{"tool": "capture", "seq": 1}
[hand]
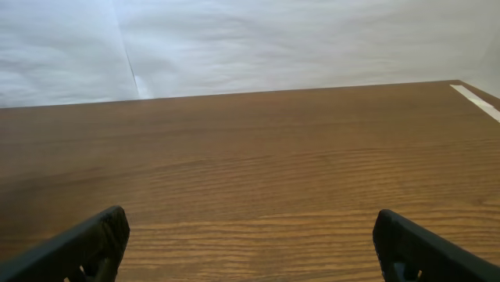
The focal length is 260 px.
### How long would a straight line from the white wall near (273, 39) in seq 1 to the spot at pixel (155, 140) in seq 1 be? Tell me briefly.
About 33.7 cm, straight-line.

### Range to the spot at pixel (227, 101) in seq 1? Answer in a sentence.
The depth is 59.4 cm.

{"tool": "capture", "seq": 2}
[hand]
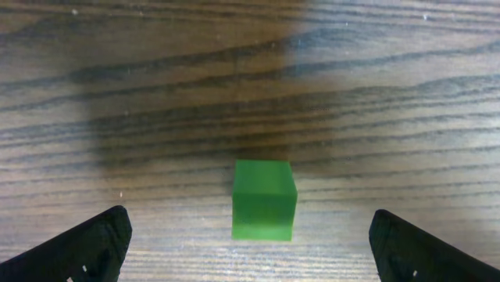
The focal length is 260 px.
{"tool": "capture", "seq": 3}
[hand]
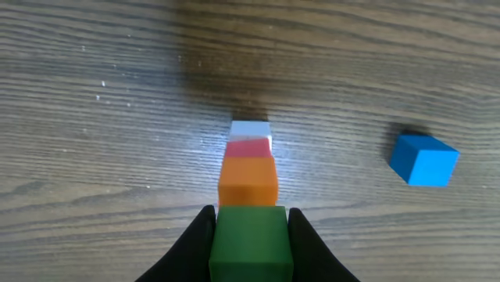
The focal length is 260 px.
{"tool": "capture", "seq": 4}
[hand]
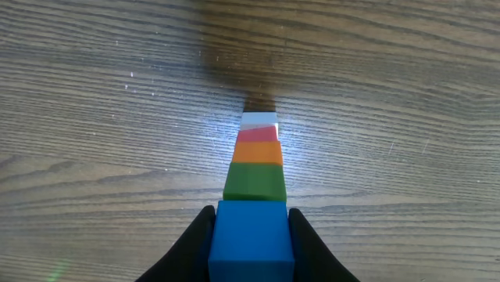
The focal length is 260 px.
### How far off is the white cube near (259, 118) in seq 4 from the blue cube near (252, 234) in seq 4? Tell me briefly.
About 11.0 cm.

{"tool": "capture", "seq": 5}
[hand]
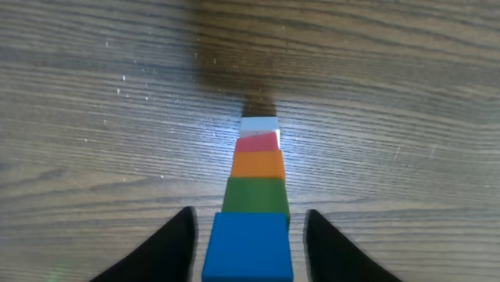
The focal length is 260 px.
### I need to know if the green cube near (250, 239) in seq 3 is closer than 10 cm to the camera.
yes

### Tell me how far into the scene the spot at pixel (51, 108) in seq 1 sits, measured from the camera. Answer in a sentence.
I'd say 60.7 cm.

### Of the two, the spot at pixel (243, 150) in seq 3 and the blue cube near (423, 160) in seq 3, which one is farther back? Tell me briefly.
Probably the blue cube near (423, 160) in seq 3.

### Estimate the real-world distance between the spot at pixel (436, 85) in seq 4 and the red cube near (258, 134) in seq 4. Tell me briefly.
Somewhere around 13.7 cm.

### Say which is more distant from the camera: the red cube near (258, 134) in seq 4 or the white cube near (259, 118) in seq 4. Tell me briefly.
Farther: the white cube

